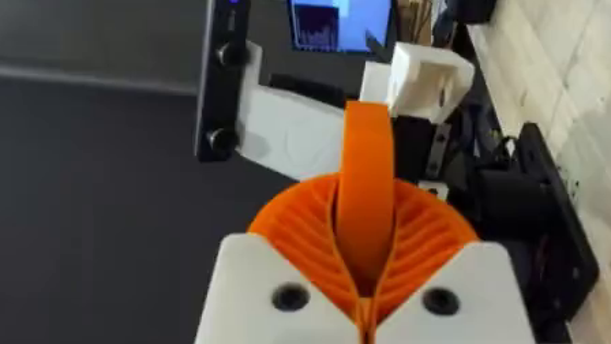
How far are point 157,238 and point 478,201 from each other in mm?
2487

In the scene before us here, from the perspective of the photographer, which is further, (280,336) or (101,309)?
(101,309)

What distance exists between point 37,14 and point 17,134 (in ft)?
2.636

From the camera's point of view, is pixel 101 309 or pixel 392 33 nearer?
pixel 392 33

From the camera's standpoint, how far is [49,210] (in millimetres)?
2818

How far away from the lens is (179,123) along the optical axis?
337.9cm

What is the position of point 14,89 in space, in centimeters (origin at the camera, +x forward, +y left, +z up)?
(354.2, 196.0, 56.2)

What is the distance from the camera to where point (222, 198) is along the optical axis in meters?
2.941

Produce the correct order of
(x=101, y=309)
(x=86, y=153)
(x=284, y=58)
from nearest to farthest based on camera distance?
(x=101, y=309)
(x=86, y=153)
(x=284, y=58)

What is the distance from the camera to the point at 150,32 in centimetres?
333.9

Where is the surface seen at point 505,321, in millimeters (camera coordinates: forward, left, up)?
(103, -42, -32)

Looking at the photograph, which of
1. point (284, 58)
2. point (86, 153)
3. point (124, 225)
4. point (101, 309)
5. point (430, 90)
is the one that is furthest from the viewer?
point (284, 58)

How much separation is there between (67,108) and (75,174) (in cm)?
64.4

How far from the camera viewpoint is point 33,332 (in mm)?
2311

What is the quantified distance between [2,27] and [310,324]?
403.5 centimetres

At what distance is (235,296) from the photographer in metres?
0.113

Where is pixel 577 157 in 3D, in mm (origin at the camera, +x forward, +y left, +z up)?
(406, -232, 12)

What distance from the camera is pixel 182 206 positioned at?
2878 mm

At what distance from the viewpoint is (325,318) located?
107 mm

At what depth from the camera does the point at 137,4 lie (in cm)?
322.6

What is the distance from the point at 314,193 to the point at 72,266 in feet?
8.868

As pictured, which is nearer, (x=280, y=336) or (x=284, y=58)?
(x=280, y=336)
